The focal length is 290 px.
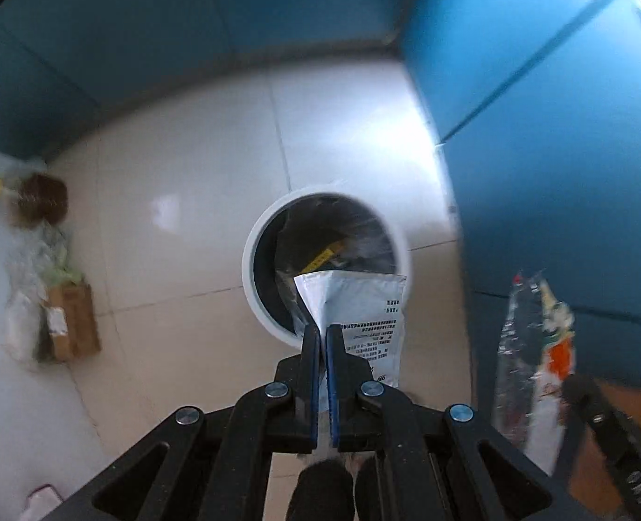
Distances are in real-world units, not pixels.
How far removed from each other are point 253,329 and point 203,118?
22.38 inches

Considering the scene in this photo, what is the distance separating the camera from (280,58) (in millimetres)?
607

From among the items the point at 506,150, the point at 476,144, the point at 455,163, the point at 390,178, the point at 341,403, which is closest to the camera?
the point at 341,403

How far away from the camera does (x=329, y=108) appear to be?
662mm

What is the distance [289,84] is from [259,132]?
16.8 centimetres

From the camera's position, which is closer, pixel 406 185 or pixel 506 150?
pixel 506 150

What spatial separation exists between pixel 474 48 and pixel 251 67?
562mm

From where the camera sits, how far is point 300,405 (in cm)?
7.3

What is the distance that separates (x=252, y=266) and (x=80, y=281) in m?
0.635

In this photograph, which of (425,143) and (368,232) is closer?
(368,232)

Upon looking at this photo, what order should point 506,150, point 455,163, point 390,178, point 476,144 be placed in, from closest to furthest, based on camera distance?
point 506,150 < point 476,144 < point 455,163 < point 390,178

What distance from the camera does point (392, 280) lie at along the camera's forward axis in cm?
13.4

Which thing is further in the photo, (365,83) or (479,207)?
(365,83)

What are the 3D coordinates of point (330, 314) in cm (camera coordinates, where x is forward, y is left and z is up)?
(12.7, -0.5, -2.4)

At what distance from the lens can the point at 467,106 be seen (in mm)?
403

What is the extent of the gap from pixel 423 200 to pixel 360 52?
0.453 meters

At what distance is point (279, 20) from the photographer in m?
0.455

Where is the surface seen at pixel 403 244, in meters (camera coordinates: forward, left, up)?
(0.405, -0.123, 0.024)

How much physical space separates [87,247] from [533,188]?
104.3cm

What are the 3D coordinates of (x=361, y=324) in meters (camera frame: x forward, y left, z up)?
(0.131, -0.020, -0.030)

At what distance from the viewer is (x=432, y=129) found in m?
0.556

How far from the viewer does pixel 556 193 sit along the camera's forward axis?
0.267 m

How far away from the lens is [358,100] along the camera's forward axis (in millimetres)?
664
